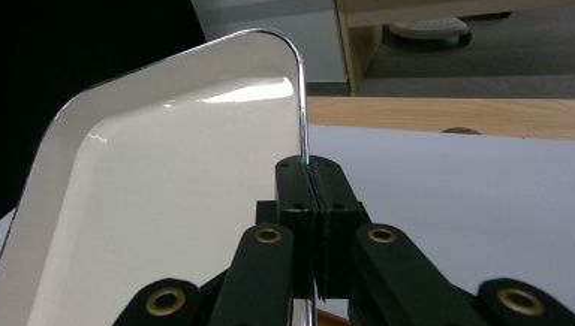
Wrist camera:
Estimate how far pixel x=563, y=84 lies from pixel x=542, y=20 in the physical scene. 58.4 centimetres.
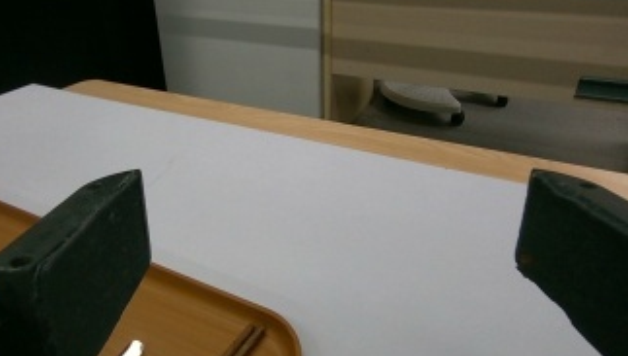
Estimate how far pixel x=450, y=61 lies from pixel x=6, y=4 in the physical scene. 129.2 centimetres.
